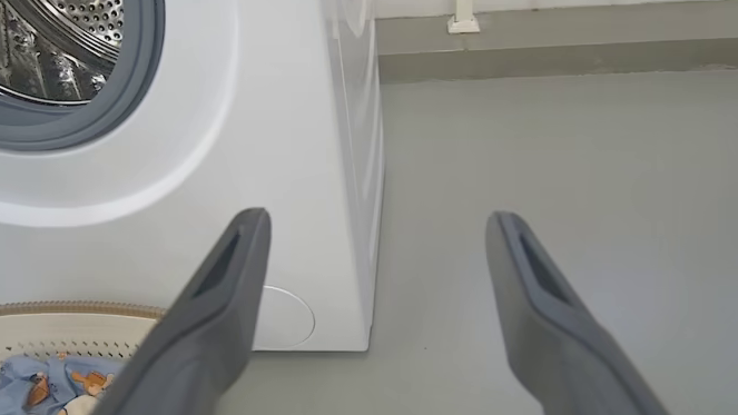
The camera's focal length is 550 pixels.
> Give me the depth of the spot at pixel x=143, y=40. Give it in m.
0.411m
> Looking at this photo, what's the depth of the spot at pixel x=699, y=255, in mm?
721mm
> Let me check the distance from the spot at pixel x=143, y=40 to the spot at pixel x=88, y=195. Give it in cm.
18.4cm
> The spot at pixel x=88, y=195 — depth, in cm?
51.9cm
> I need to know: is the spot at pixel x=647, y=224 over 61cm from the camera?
yes
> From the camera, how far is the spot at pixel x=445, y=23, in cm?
121.8cm
